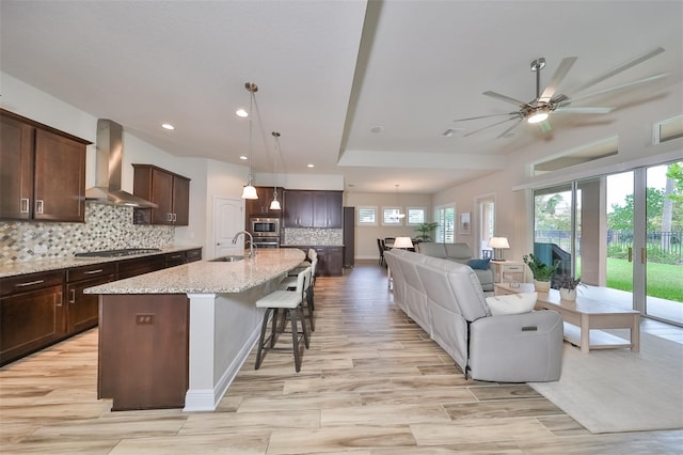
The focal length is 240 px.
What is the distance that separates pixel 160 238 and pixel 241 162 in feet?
7.82

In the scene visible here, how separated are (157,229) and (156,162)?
132 centimetres

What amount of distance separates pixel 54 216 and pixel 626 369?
604cm

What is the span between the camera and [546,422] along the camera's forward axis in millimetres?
1636

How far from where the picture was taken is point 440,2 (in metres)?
1.94

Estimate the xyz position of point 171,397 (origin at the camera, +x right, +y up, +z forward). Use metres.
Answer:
(-1.20, -1.20, 1.72)

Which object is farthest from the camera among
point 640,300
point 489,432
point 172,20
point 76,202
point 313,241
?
point 313,241

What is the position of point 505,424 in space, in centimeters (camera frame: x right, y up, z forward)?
(109, -130, 162)

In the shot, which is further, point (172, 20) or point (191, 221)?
point (191, 221)

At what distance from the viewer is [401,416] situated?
5.56 ft

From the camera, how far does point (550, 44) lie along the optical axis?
2412mm

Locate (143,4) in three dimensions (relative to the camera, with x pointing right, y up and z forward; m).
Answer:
(-1.41, 1.59, 1.75)

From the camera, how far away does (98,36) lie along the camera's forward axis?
2.05m

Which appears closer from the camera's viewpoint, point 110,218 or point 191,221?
point 110,218

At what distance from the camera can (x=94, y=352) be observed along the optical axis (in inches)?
98.2

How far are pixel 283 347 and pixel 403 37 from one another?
331 centimetres

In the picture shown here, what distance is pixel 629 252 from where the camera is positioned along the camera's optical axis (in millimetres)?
3795

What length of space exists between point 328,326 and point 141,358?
77.9 inches

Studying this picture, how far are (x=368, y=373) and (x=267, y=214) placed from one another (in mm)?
5187

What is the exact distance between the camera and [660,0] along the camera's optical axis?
78.1 inches

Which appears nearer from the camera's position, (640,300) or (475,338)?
(475,338)

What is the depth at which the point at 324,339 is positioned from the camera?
284 cm

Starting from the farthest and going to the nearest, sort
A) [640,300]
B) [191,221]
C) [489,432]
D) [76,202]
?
[191,221], [640,300], [76,202], [489,432]
